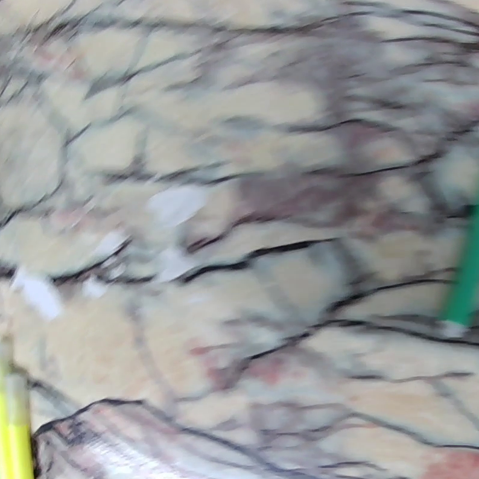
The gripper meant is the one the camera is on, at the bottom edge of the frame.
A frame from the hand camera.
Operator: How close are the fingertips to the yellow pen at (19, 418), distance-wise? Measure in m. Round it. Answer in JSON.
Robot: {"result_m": 0.21}
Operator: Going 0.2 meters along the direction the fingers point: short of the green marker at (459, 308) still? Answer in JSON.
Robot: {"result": false}
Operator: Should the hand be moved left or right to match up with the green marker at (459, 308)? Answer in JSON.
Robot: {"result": "right"}
